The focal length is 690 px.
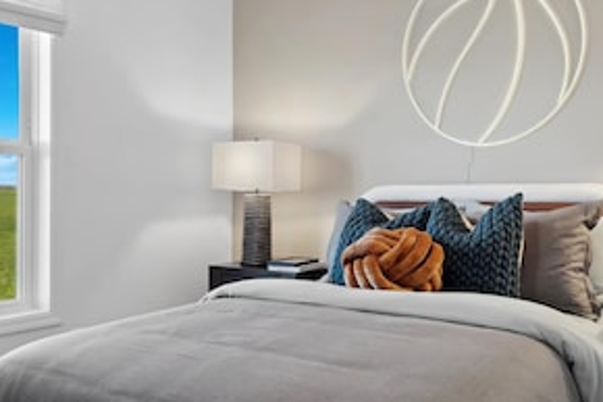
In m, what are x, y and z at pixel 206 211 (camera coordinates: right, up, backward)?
(-0.54, -0.06, -4.12)

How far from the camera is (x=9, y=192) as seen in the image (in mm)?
3361

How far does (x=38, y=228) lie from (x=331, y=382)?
7.49 ft

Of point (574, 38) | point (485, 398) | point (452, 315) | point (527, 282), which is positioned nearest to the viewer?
point (485, 398)

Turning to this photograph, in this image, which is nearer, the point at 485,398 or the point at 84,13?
the point at 485,398

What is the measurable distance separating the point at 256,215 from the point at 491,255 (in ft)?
5.43

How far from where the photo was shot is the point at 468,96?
328 centimetres

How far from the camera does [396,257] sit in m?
2.42

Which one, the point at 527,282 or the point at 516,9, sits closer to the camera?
the point at 527,282

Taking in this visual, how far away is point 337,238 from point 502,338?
1.26m

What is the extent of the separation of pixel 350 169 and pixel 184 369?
219 centimetres

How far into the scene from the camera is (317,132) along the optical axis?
384 cm

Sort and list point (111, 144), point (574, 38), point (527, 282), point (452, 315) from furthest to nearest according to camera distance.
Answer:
point (111, 144) > point (574, 38) > point (527, 282) > point (452, 315)

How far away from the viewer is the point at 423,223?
2.63 metres

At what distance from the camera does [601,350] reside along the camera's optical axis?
180 centimetres

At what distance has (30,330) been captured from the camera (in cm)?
329

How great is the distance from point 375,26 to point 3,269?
217cm

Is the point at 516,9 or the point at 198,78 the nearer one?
the point at 516,9

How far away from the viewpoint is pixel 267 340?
187cm

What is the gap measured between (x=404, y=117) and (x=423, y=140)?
162mm

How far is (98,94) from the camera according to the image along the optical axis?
351 cm

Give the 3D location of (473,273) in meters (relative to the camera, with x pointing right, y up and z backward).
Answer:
(0.60, -0.25, -2.37)

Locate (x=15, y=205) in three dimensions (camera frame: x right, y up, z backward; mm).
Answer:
(-1327, -17, -3377)
